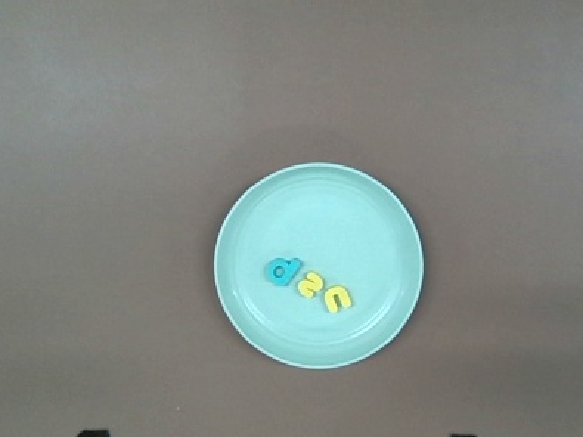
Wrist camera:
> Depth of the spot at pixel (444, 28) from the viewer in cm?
About 53.7 centimeters.
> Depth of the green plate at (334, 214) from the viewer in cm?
About 55.4 centimeters.
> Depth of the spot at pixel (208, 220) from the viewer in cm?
About 57.0 centimeters.
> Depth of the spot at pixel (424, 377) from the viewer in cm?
About 56.9 centimeters.
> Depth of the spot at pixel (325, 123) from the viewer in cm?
About 55.3 centimeters.
